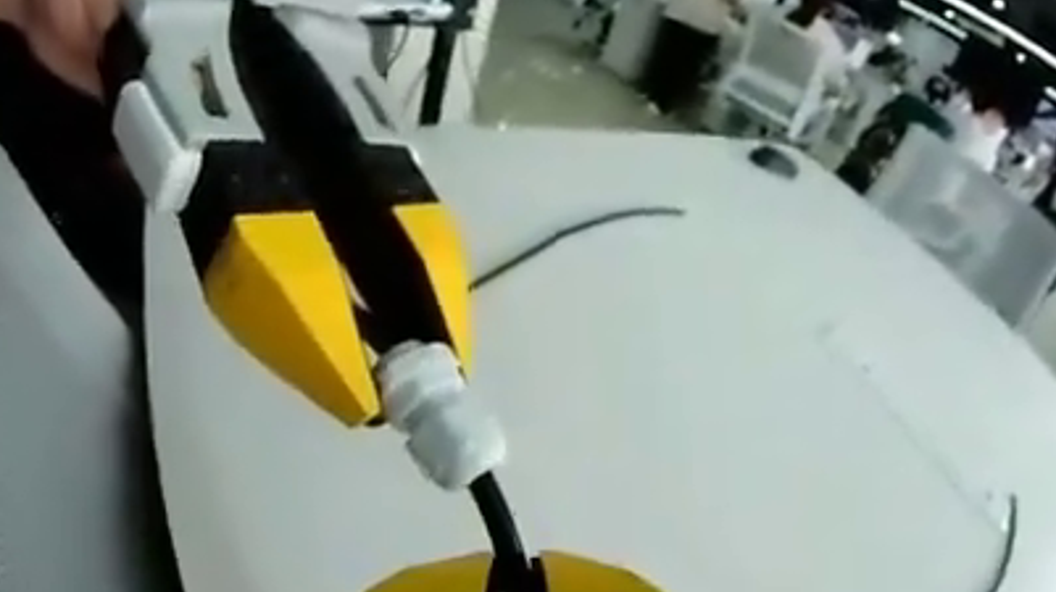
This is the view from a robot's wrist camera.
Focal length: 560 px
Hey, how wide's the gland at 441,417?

1.8 centimetres

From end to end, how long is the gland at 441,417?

3.2 centimetres

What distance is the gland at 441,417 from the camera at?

11.2 centimetres

